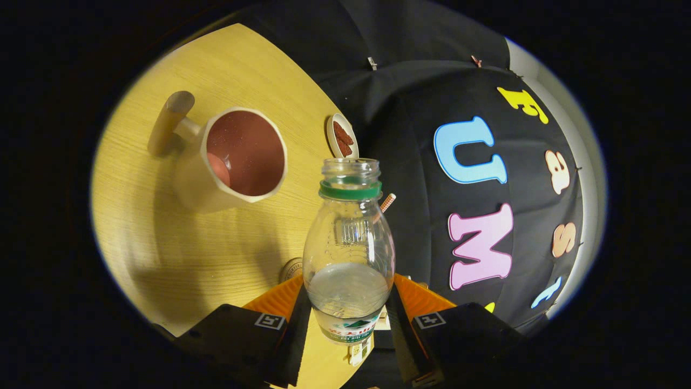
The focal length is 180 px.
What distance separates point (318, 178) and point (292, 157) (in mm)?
102

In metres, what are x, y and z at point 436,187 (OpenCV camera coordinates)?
(0.322, -0.061, 0.603)

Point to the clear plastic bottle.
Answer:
(348,238)

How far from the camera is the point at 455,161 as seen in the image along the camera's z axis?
58.0cm

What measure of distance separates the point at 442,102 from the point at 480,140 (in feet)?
0.875

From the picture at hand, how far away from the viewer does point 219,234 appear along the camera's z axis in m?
0.178

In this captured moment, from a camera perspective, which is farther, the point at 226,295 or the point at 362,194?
the point at 226,295

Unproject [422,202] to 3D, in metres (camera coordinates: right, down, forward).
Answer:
(0.271, 0.002, 0.619)

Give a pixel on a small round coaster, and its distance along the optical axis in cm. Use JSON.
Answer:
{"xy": [291, 269], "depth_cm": 27.2}

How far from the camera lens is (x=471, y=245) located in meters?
0.535

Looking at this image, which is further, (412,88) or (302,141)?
(412,88)

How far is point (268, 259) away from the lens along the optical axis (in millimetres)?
241

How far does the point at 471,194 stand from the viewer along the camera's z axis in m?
0.552

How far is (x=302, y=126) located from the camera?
1.310 ft

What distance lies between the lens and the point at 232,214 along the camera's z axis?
0.204m

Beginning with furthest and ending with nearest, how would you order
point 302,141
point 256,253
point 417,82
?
point 417,82
point 302,141
point 256,253

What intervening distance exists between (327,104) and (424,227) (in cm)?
64.0

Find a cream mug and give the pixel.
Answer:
(232, 159)

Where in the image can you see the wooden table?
(162, 243)

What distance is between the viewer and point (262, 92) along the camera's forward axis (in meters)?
0.266

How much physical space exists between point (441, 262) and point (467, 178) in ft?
1.246
